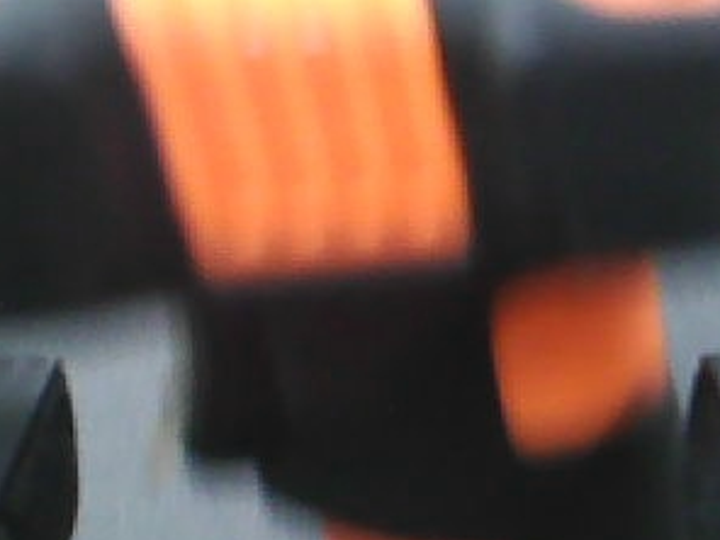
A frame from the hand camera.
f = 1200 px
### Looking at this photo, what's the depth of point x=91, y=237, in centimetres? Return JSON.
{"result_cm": 8.4}

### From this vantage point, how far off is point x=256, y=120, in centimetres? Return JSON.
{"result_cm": 8.0}

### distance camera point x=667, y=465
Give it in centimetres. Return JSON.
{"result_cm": 12.7}

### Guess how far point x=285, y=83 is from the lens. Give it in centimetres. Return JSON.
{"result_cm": 7.9}

